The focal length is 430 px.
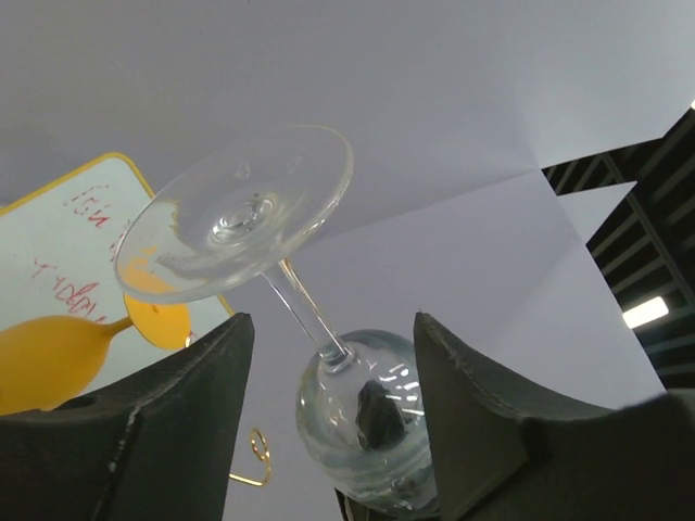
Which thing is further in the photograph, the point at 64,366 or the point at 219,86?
the point at 219,86

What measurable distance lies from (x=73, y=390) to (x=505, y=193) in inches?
34.61

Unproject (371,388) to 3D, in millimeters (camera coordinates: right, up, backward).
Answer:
(8, -48, -166)

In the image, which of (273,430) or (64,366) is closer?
(64,366)

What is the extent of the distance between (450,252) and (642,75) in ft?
1.521

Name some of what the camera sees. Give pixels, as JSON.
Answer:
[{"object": "stem", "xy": [307, 318]}]

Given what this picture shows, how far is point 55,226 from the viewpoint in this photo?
51.9 centimetres

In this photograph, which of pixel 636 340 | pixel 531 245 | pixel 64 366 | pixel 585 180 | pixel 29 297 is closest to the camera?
pixel 64 366

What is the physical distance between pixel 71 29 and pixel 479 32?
1.590ft

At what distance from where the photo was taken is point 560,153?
2.977ft

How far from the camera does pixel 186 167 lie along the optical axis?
26.68 inches

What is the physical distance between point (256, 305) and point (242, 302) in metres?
0.038

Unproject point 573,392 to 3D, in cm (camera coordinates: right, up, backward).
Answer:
(41.4, -23.5, -78.4)

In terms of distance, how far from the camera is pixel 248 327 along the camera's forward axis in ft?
0.452

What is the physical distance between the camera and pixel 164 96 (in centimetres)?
54.4

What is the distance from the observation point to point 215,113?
59.1 centimetres

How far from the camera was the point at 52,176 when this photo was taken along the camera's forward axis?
62.1 cm

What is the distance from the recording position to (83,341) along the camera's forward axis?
1.132 ft
